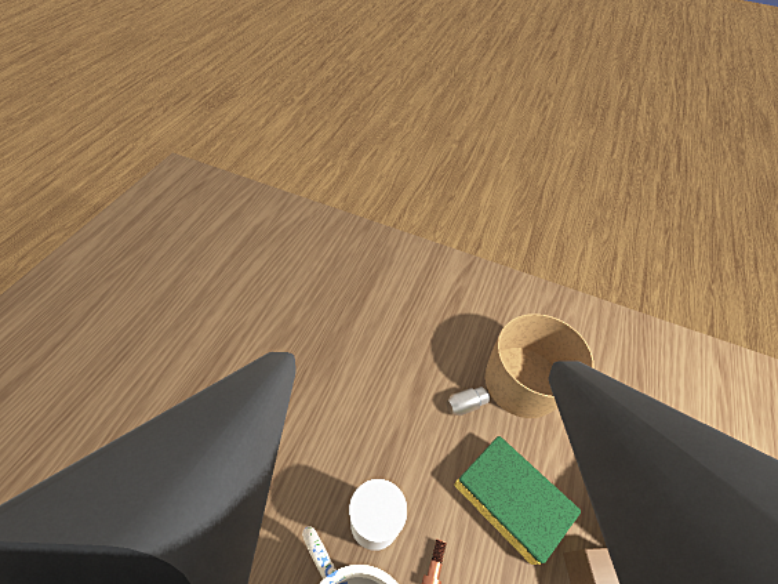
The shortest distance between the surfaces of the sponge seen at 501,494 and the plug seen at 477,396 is 0.034m.
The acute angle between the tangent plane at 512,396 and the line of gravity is 4 deg.
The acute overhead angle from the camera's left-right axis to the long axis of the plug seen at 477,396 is 22 deg.
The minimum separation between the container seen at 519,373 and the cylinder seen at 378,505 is 0.147m.
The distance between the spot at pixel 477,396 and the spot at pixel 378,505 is 0.160m.
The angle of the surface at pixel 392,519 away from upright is 90 deg.
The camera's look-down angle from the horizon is 53 deg.
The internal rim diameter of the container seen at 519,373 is 0.089m.
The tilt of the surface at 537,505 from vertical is 90 deg.
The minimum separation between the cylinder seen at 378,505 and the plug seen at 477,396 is 0.105m.
